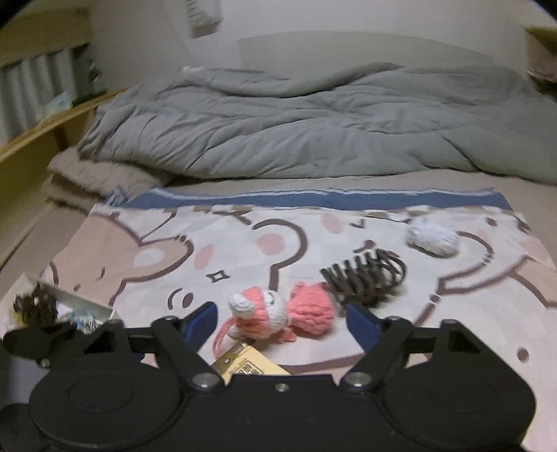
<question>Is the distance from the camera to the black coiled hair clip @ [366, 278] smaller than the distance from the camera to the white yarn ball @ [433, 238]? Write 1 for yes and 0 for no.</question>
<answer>1</answer>
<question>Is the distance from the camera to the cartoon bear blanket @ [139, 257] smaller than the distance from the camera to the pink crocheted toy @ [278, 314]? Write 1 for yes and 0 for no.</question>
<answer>0</answer>
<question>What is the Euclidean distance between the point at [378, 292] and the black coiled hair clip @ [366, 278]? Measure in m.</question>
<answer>The distance is about 0.023 metres.</answer>
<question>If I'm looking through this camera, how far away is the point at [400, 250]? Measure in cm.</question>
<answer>I'd say 35.6 centimetres.</answer>
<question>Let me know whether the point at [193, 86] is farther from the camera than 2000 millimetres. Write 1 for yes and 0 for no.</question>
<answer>0</answer>
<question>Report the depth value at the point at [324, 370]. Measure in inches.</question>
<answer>I'd estimate 9.3 inches.</answer>
